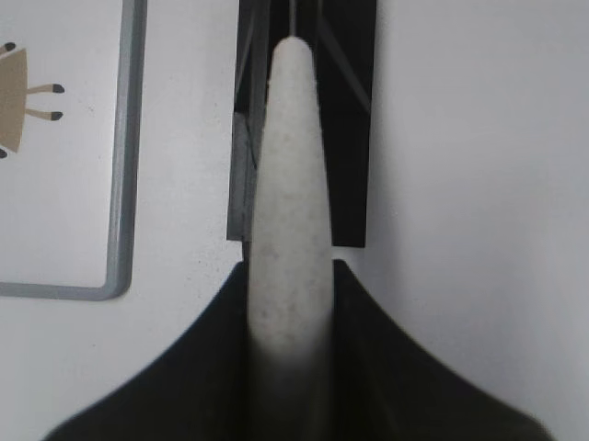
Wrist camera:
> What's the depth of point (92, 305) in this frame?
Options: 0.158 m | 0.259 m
0.259 m
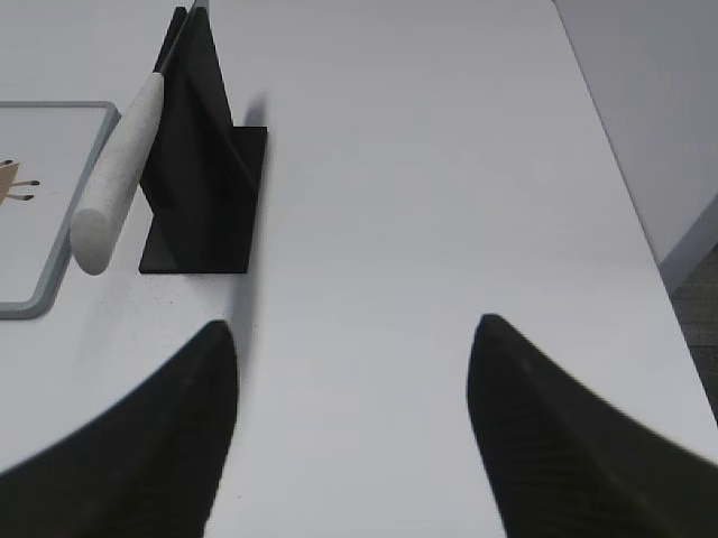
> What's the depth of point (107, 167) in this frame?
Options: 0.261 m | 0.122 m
0.261 m
